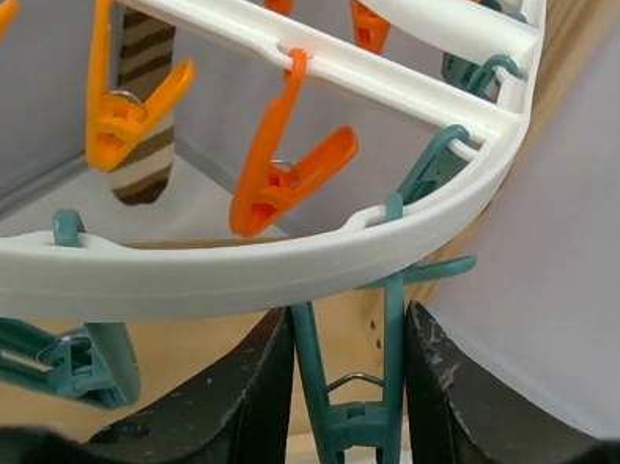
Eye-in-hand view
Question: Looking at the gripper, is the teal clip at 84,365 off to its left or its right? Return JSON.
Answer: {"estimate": "left"}

